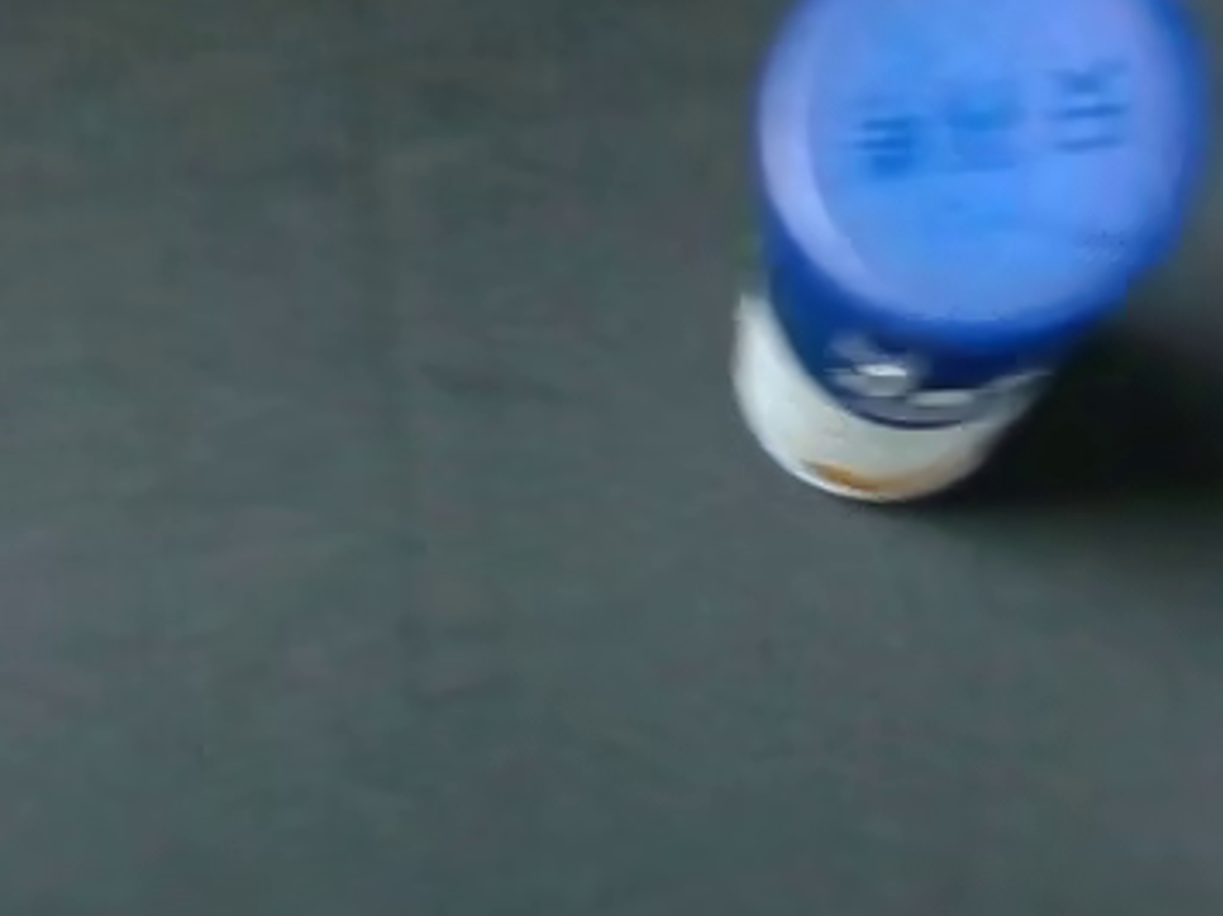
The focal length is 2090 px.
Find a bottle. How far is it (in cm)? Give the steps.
Position in the image: (980, 122)
Endpoints: (759, 194), (1174, 235)
Size in the image = √((1174 − 759)² + (235 − 194)²) = 417 px
Real size ≈ 4.8 cm
Distance from the camera = focal length × real size / size in the image = 2090 × 4.8 / 417 = 24.1 cm
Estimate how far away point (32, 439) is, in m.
0.404
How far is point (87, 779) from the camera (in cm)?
40.4
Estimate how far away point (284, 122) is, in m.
0.403
